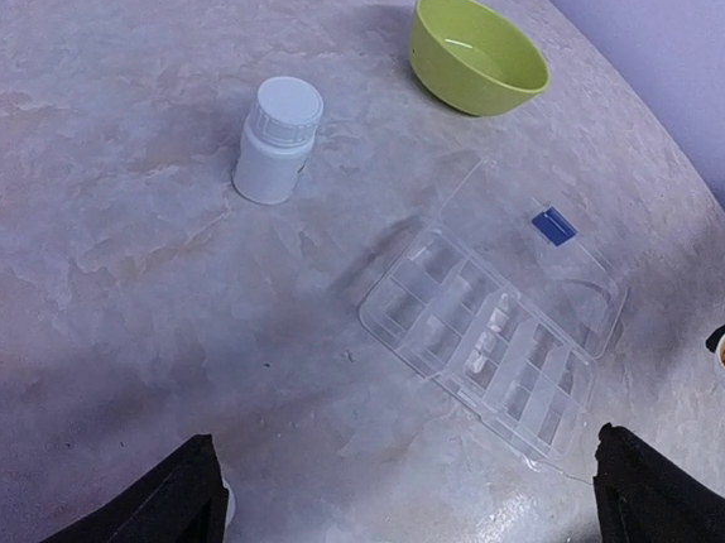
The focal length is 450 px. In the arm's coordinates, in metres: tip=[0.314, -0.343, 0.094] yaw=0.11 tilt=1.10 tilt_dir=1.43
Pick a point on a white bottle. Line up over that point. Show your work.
White bottle: pixel (284, 114)
Where the gripper would land: (317, 477)
Error right in the picture ≈ -0.039 m
Error up in the picture ≈ 0.126 m
Picture right, in the arm's axes = (cos(yaw), sin(yaw)) = (cos(0.11), sin(0.11)) = (0.994, 0.110)
Picture up, in the arm's axes = (-sin(yaw), cos(yaw)) = (-0.110, 0.994)
Move = error right * picture right + error up * picture up = -0.039 * (0.994, 0.110) + 0.126 * (-0.110, 0.994) = (-0.053, 0.121) m
Target = tip + move = (0.314, -0.343) + (-0.053, 0.121) = (0.261, -0.222) m
Distance to move = sqrt((-0.053)^2 + 0.121^2) = 0.132 m
Lined up already (within 0.02 m)? 0.132 >= 0.02, so no
